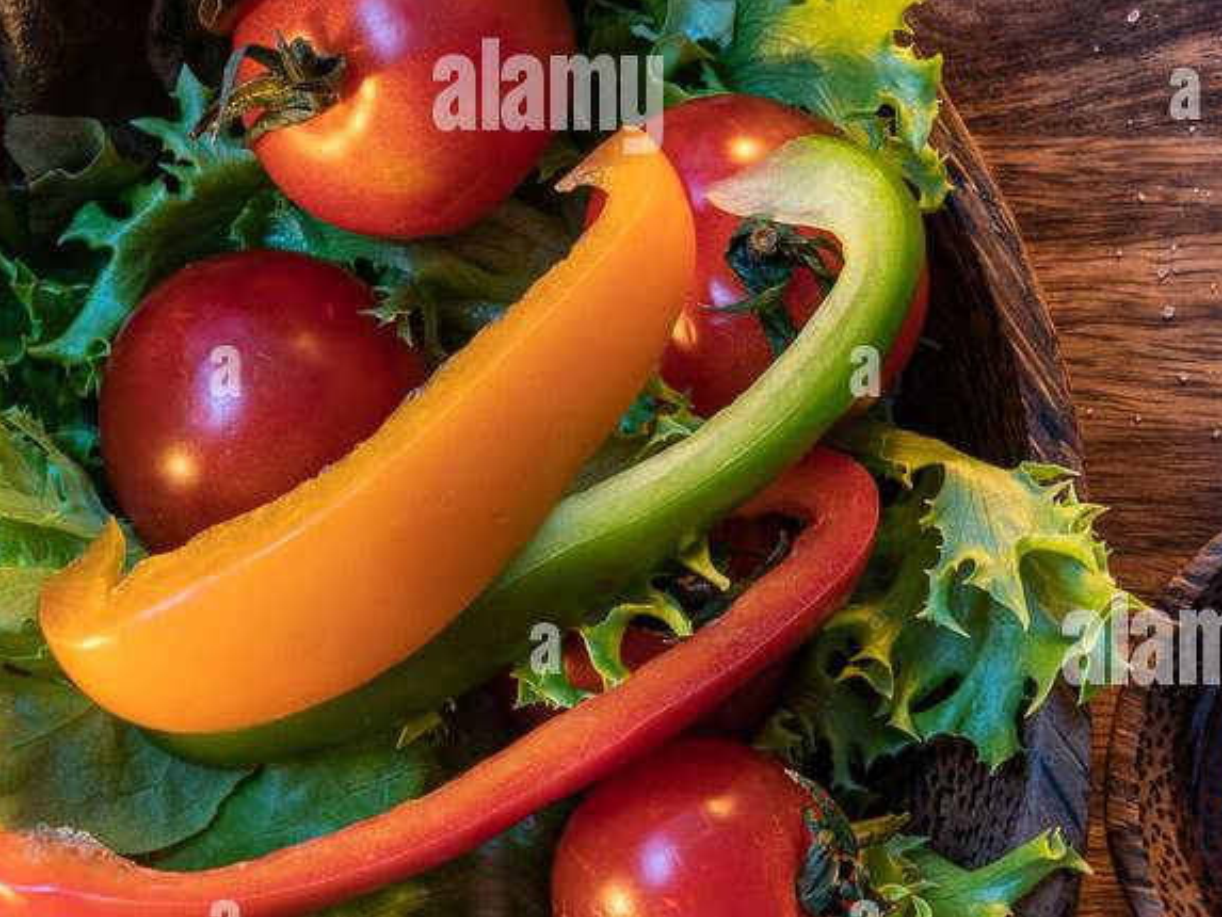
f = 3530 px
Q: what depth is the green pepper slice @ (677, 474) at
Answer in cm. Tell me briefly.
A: 40.0 cm from the camera.
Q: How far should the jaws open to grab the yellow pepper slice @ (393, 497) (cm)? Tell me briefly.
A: Around 2.1 cm across.
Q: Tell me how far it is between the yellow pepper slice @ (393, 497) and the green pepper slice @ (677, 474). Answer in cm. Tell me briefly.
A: The distance is about 3.3 cm.
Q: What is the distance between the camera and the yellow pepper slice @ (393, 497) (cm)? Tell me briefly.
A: I'd say 39.2 cm.
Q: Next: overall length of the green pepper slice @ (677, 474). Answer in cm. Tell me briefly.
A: Looks like 10.2 cm.
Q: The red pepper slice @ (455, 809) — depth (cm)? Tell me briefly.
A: Depth: 39.9 cm.
